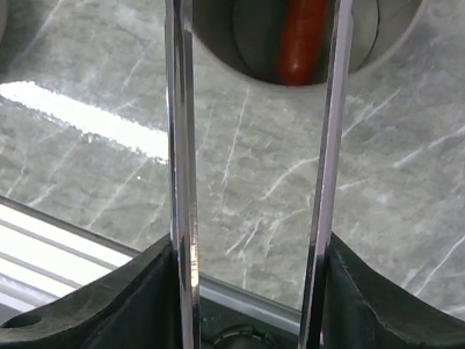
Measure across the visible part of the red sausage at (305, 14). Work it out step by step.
Physical span: about 2.6 cm
Opposite edges: (287, 11), (323, 18)
Span in pixels = sqrt((323 - 287)^2 + (18 - 11)^2) = 37 px
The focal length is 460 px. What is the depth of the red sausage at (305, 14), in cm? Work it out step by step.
Distance = focal length * physical span / span in pixels = 460 * 2.6 / 37 = 32.3 cm
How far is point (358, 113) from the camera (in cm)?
34.1
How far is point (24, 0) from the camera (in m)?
0.348
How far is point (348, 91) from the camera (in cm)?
33.8
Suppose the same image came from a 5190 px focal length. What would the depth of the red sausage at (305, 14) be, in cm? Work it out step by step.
Distance = focal length * physical span / span in pixels = 5190 * 2.6 / 37 = 364.7 cm
